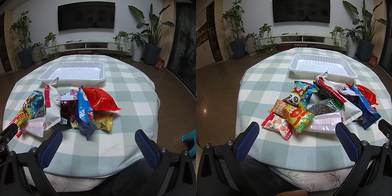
Between the strawberry-print packet at 277,125 and the checked tabletop at 273,78, the more distant from the lens is the checked tabletop.
Of the surface at 318,151 and the empty white tray at 321,65, the one sitting further away is the empty white tray at 321,65.
The picture puts the surface at 224,116 at a depth of 85.6 centimetres.
Relative to the camera, the surface at 239,94 sits at a depth of 29.6 centimetres.
The surface at 294,28 is at a depth of 183.5 centimetres.
